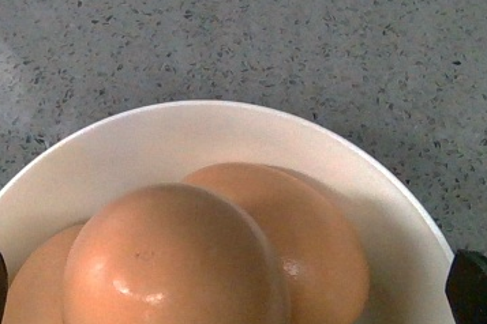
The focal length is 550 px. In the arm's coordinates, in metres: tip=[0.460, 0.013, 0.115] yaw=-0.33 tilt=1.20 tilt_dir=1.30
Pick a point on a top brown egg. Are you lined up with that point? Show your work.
Top brown egg: pixel (173, 317)
Going straight down, the gripper lands at: (218, 267)
Offset right in the picture ≈ -0.007 m
Offset up in the picture ≈ -0.013 m
Picture right, in the arm's axes = (cos(yaw), sin(yaw)) = (cos(-0.33), sin(-0.33)) = (0.946, -0.324)
Picture up, in the arm's axes = (-sin(yaw), cos(yaw)) = (0.324, 0.946)
Move = offset right * picture right + offset up * picture up = -0.007 * (0.946, -0.324) + (-0.013) * (0.324, 0.946) = (-0.011, -0.010) m
Target = tip + move = (0.460, 0.013) + (-0.011, -0.010) = (0.449, 0.003) m
Length of the move = sqrt((-0.011)^2 + (-0.010)^2) = 0.015 m
Lined up (within 0.02 m)? 0.015 < 0.02, so yes
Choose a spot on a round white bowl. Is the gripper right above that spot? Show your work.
Round white bowl: pixel (107, 164)
Going straight down, the gripper lands at: (218, 267)
Offset right in the picture ≈ -0.030 m
Offset up in the picture ≈ 0.042 m
Picture right, in the arm's axes = (cos(yaw), sin(yaw)) = (cos(-0.33), sin(-0.33)) = (0.946, -0.324)
Picture up, in the arm's axes = (-sin(yaw), cos(yaw)) = (0.324, 0.946)
Move = offset right * picture right + offset up * picture up = -0.030 * (0.946, -0.324) + 0.042 * (0.324, 0.946) = (-0.015, 0.049) m
Target = tip + move = (0.460, 0.013) + (-0.015, 0.049) = (0.445, 0.062) m
Length of the move = sqrt((-0.015)^2 + 0.049^2) = 0.051 m
Lined up (within 0.02 m)? 0.051 >= 0.02, so no
